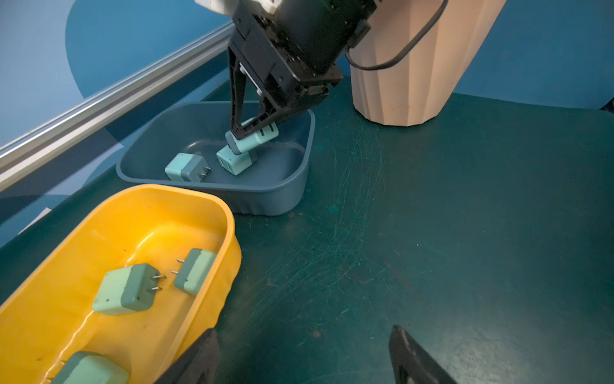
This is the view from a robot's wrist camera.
Estimate the true distance between the surface at (391, 291) and the yellow box at (149, 233). Report lengths in centimetres. No need to be exact. Digits only.
=> 28
Which is closer to the camera if you compare the yellow box at (149, 233) and the surface at (552, 106)?
=> yellow box at (149, 233)
what's the gap in depth from the surface at (461, 246) to the surface at (378, 177)
Report lengths in centimetres. No need to be exact. Digits only.
=> 6
Compute the depth of the surface at (371, 57) in camera coordinates. Report lengths in centimetres. No need to be exact. Digits only.
=> 28
If I'm looking through this camera, how far away is the surface at (503, 344) in centimetres? No need to be exact. Digits only.
=> 18
How far away from the viewer does the surface at (391, 291) sit in centimetres? No need to be exact. Digits only.
=> 21
Estimate depth: the surface at (296, 223). Report lengths in centimetres. No need to be exact. Digits only.
=> 26
